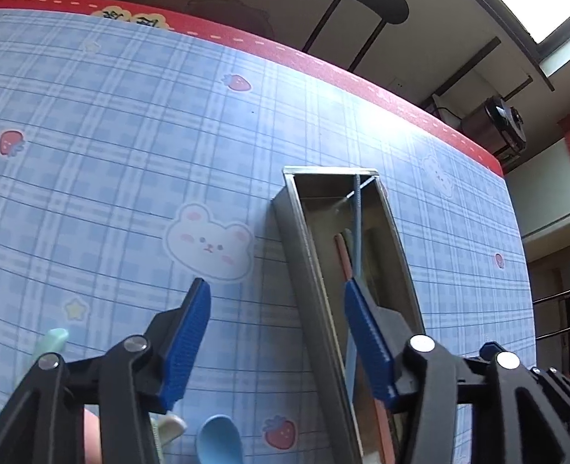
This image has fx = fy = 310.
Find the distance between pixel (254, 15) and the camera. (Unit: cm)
88.4

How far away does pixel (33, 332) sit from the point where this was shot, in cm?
14.4

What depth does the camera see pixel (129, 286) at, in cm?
18.7

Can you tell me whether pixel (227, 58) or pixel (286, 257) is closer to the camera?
pixel (286, 257)

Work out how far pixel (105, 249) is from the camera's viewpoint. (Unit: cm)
18.6

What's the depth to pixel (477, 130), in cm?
105.4

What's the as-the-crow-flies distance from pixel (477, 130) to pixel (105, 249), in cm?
134.6

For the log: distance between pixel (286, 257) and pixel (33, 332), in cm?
19.9

